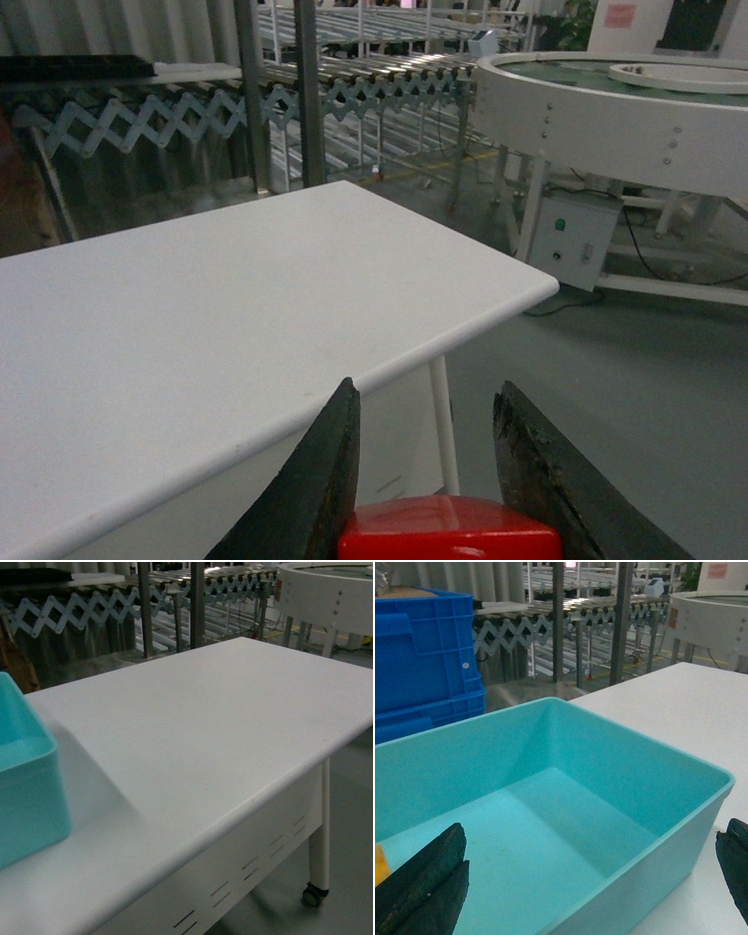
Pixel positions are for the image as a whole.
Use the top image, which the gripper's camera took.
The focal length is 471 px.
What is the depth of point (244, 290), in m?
0.579
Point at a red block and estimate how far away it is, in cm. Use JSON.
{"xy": [450, 538], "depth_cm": 6.5}
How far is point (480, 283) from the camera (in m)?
0.595
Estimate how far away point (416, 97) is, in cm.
220.1
